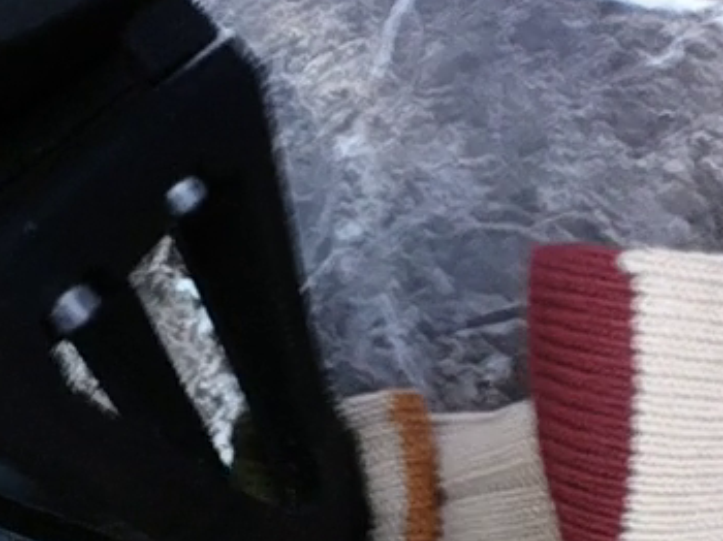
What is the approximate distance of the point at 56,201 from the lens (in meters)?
0.07

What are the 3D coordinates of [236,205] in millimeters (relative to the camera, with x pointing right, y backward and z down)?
(-17, -95, -9)

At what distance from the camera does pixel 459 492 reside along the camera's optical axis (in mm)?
106

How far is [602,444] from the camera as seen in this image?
86 mm

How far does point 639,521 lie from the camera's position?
8.2 centimetres

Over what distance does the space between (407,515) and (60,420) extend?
0.06 metres

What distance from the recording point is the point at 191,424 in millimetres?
113

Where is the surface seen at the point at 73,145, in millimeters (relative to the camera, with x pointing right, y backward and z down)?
(-33, -75, -14)

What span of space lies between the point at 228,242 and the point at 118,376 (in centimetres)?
3.2

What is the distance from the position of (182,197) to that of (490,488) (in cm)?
6.2

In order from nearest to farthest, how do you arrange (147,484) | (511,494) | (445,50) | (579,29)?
(147,484), (511,494), (579,29), (445,50)

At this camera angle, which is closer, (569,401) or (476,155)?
(569,401)

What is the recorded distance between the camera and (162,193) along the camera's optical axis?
8.3 centimetres

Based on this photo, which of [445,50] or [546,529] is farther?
[445,50]

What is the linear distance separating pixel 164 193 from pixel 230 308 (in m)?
0.02

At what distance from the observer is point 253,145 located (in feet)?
0.31

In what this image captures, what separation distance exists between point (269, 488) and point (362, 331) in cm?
4.1

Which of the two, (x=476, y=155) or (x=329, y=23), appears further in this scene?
(x=329, y=23)

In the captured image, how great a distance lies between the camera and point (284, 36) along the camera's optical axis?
0.690ft

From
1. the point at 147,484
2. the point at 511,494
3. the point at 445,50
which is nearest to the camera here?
the point at 147,484

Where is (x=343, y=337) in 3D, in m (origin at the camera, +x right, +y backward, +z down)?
(-0.003, -0.140, 0.013)

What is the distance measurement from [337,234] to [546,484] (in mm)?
79

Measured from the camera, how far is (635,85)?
11.9 cm
